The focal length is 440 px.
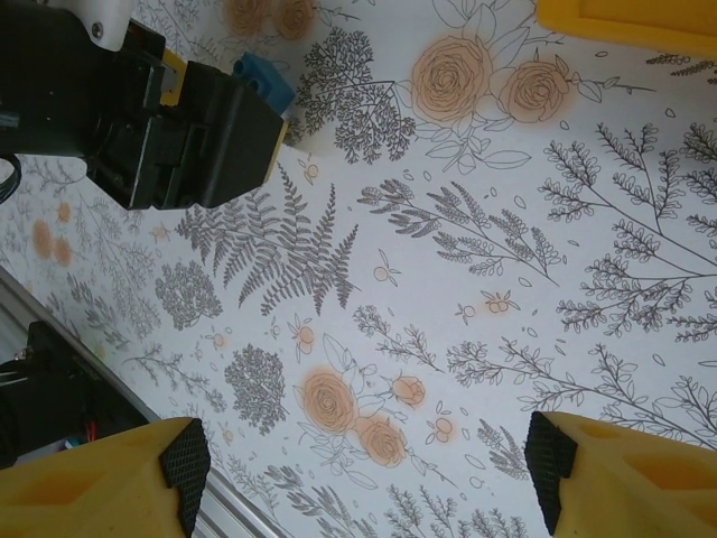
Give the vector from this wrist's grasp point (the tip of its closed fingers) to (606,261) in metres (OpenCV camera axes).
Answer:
(0.103, -0.039, 0.091)

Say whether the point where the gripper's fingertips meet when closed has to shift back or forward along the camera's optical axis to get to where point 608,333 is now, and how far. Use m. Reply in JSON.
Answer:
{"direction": "forward", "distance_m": 0.094}

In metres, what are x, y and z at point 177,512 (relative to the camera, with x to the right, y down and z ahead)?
(-0.034, 0.045, 0.080)

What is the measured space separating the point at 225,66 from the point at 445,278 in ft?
0.653

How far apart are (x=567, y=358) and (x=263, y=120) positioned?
0.179 meters

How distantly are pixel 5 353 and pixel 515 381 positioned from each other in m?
0.582

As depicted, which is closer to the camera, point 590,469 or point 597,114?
point 590,469

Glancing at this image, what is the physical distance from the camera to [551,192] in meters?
0.193

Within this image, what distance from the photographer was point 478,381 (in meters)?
0.219

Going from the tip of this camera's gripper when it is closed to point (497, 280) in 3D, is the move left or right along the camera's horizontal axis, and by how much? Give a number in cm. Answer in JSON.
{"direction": "right", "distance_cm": 6.4}

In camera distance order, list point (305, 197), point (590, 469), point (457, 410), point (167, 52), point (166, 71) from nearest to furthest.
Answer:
1. point (590, 469)
2. point (166, 71)
3. point (167, 52)
4. point (457, 410)
5. point (305, 197)

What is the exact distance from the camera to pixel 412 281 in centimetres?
23.2

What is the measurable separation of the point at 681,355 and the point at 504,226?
0.289ft

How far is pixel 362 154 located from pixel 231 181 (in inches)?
2.85

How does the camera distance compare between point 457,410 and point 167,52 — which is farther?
point 457,410

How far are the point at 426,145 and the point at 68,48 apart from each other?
6.04 inches

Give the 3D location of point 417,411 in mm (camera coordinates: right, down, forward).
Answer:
(30, 78, 239)

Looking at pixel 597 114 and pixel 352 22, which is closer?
pixel 597 114

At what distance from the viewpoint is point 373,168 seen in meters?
0.236

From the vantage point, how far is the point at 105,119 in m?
0.175

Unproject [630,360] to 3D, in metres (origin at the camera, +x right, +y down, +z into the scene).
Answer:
(0.114, 0.039, 0.184)

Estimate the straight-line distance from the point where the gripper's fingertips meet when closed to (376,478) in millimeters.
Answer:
187

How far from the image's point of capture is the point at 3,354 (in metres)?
0.515

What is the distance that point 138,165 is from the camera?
173 mm

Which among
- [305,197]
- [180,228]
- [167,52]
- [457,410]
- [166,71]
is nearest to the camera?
[166,71]

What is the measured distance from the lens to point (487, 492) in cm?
22.3

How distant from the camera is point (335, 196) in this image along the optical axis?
251 mm
